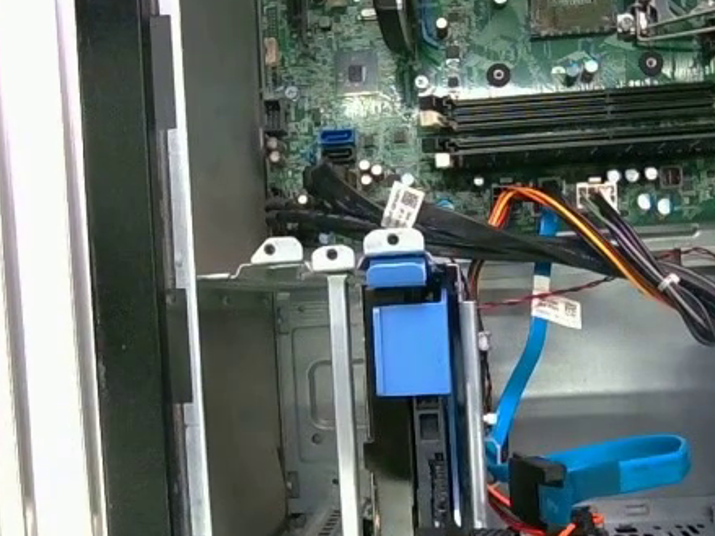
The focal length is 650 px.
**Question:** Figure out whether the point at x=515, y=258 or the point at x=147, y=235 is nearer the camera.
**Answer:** the point at x=147, y=235

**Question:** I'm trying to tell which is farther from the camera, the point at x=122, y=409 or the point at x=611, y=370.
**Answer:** the point at x=611, y=370

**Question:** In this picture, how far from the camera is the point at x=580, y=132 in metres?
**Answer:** 0.308 m

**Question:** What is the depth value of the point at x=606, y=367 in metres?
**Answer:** 0.326 m

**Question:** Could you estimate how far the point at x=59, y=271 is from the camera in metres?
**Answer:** 0.376 m

